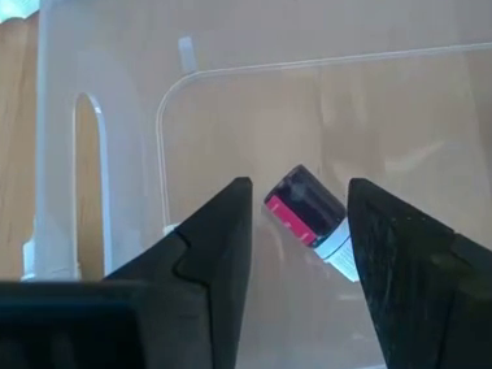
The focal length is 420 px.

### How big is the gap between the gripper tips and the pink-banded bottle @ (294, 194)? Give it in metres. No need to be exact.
Straight-line range from the fingertips to the pink-banded bottle @ (294, 194): 0.03 meters.

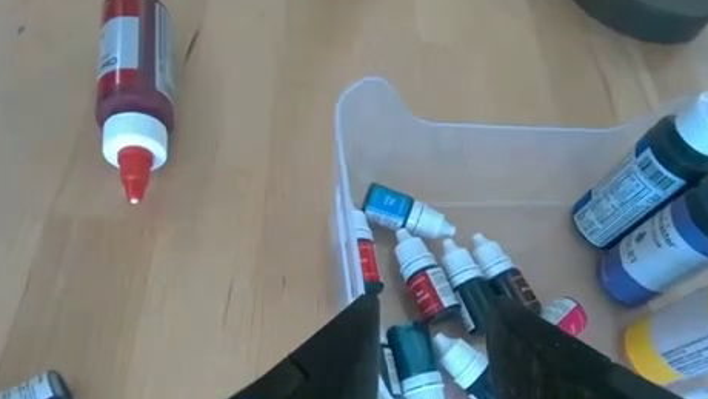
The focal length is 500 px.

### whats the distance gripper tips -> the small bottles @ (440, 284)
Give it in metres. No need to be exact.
Measured at the fingertips, my distance to the small bottles @ (440, 284) is 0.12 meters.

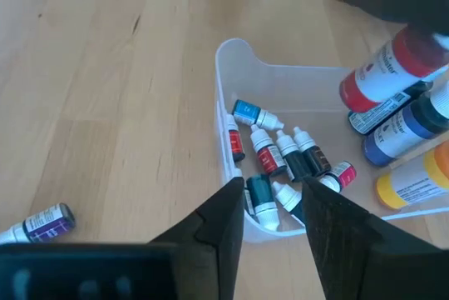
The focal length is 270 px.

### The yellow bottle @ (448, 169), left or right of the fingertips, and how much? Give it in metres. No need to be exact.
Measured left/right from the fingertips, the yellow bottle @ (448, 169) sits 0.13 meters right.

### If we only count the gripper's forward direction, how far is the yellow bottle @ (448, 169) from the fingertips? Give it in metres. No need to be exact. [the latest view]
The fingertips would come level with the yellow bottle @ (448, 169) after a forward move of 0.08 meters.

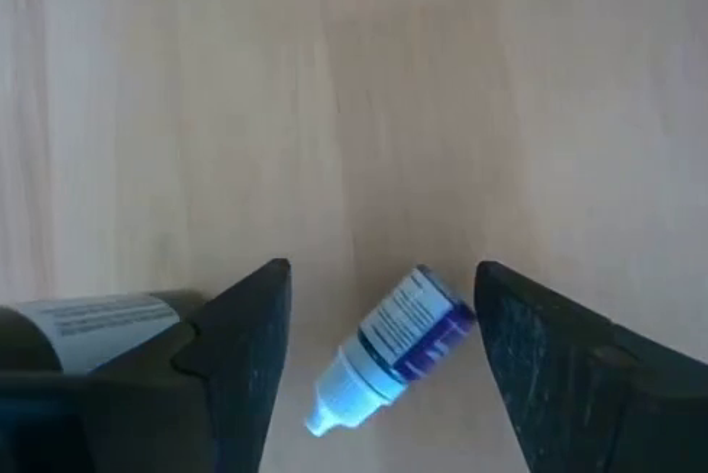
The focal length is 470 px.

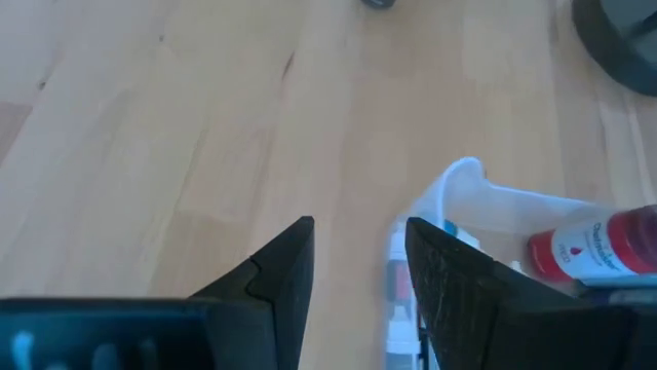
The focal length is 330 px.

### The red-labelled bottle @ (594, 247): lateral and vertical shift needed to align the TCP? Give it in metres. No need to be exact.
The lateral and vertical move bringing the gripper in line with the red-labelled bottle @ (594, 247) is 0.14 meters right and 0.04 meters down.

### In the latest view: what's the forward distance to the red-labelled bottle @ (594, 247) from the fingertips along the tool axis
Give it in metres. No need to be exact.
The forward distance from the fingertips along the gripper's axis to the red-labelled bottle @ (594, 247) is 0.07 meters.

